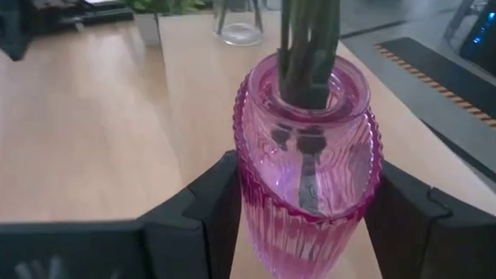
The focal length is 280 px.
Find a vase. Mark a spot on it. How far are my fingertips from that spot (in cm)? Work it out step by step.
Where the fingertips would meet: pixel (298, 169), depth: about 10.9 cm
Vase: pixel (307, 190), depth: about 7.8 cm
Forward = object depth - fingertip depth = 7.8 - 10.9 = -3.1 cm
Right of the fingertips: about 0.0 cm
Down from the fingertips: about 0.1 cm
Straight-line distance = sqrt(forward^2 + right^2 + down^2) = sqrt((-3.1)^2 + 0.0^2 + 0.1^2) = 3.1 cm
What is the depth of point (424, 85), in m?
2.176
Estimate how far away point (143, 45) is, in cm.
55.5
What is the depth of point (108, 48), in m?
0.535
